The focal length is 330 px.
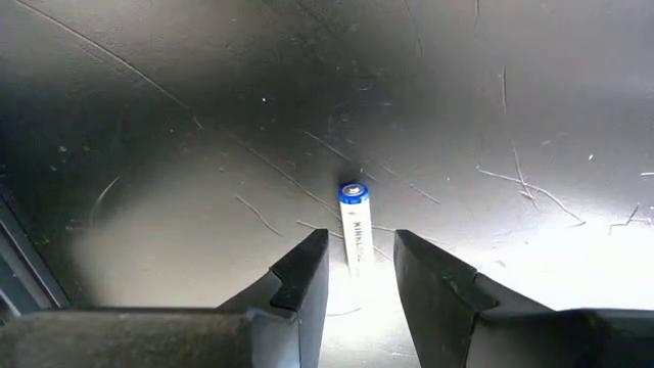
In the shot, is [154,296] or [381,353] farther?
[381,353]

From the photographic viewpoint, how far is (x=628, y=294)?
0.567ft

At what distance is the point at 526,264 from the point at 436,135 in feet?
0.280

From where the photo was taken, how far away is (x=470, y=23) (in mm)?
95

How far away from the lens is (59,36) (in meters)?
0.085

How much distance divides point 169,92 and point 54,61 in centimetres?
2.9

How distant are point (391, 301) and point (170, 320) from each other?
5.16 inches

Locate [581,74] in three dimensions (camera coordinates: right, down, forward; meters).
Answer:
(0.083, -0.037, 0.107)

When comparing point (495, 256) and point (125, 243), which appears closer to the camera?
point (125, 243)

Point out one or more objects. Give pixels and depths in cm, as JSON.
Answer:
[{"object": "table", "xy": [491, 92], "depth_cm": 10.7}, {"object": "white battery", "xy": [354, 221], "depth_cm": 11.7}]

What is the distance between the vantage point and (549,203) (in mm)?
134

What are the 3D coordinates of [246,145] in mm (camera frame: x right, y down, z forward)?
(-27, -13, 107)

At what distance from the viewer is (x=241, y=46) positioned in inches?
3.60

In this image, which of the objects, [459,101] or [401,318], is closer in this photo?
[459,101]

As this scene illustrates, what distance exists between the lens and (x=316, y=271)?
75 millimetres

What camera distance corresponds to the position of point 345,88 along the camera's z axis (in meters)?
0.101

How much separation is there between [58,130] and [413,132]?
10.9 centimetres

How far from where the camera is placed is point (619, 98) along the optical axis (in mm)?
113
